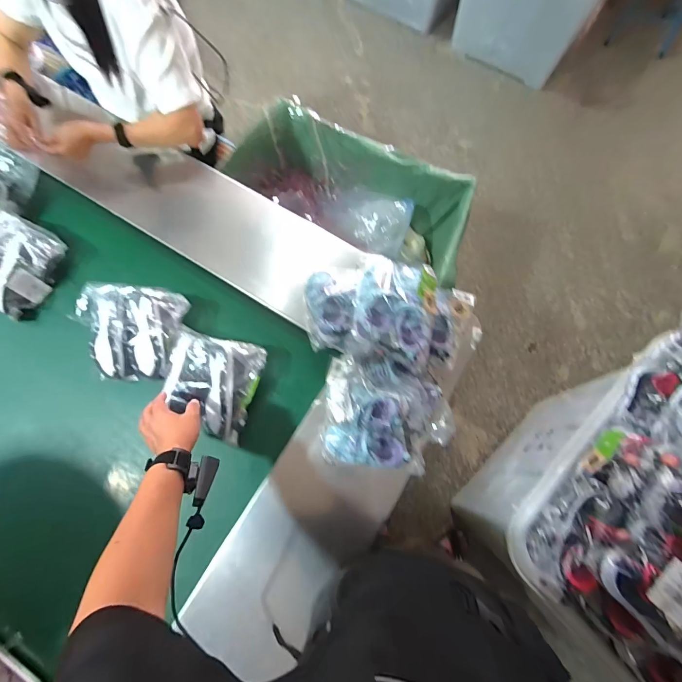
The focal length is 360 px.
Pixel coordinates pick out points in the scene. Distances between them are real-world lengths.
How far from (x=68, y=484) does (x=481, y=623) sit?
812 millimetres

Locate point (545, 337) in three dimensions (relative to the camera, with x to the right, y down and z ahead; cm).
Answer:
(93.8, -1.7, 164.3)

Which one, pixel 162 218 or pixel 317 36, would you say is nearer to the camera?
pixel 162 218

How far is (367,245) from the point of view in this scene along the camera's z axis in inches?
48.38

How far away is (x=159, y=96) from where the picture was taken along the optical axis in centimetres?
84.5

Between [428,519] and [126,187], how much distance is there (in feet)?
4.962

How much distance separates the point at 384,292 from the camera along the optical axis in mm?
693

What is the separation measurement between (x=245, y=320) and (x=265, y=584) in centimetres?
55.1

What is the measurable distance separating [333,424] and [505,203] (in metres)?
1.622

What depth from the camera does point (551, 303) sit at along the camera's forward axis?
1.667 meters

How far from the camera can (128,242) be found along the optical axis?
94.9 cm

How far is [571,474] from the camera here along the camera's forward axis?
2.618ft

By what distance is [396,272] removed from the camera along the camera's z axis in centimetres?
73.5

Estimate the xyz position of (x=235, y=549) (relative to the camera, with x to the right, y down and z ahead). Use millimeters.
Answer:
(-206, 406, 697)

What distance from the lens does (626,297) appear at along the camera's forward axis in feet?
5.719

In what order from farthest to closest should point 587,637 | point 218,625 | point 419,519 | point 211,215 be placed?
point 419,519, point 211,215, point 587,637, point 218,625

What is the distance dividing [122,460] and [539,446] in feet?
3.721

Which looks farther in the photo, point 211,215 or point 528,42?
point 528,42

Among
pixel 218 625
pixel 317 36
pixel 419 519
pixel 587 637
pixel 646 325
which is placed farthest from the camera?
pixel 317 36

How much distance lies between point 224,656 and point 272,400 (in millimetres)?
459

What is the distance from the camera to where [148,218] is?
1.051 metres

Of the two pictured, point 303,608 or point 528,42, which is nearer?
point 303,608

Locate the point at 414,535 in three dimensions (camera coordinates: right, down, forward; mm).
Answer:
(284, 756, 1387)
